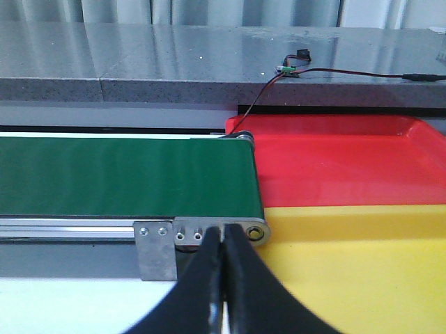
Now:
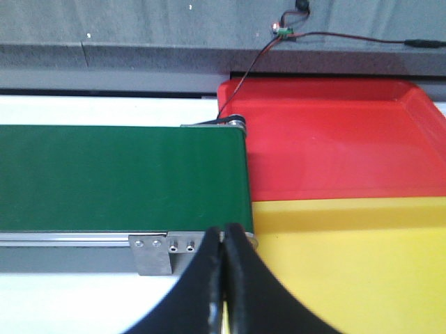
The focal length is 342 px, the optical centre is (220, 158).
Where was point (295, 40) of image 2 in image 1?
[298, 77]
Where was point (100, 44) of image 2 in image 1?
[117, 79]
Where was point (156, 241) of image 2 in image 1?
[162, 229]
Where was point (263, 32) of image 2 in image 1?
[268, 72]
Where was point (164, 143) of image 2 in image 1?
[173, 151]
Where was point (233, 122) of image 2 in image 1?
[241, 136]
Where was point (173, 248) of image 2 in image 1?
[179, 235]
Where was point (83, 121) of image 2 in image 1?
hidden
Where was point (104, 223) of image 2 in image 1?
[109, 210]
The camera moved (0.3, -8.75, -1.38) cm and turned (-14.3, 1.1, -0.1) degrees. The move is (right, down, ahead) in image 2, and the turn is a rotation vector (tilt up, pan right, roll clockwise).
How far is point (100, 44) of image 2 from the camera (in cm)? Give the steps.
Match in image 1: (117, 79)
Lens distortion: small
With the camera's turn undone = (117, 79) rotated by (14.3, -1.1, 0.1) degrees = (100, -20)
Shift in y = -20 - 44 = -64 px
Pixels from centre = -20 - 158 = -178 px
Depth = (focal length * move down - pixels from centre * move ahead) / shift = (342 * (-8.75) - (-178) * (-1.38)) / (-64) = (-2992.5 - 245.64) / (-64) = -3238.14 / (-64) = 50.6 cm
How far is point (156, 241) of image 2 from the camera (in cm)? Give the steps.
Match in image 1: (162, 229)
Lens distortion: small
With the camera's turn undone = (162, 229) rotated by (14.3, -1.1, 0.1) degrees = (156, 143)
Shift in y = 143 - 241 = -98 px
Pixels from centre = 143 - 158 = -15 px
Depth = (focal length * move down - pixels from centre * move ahead) / shift = (342 * (-8.75) - (-15) * (-1.38)) / (-98) = (-2992.5 - 20.7) / (-98) = -3013.2 / (-98) = 30.7 cm
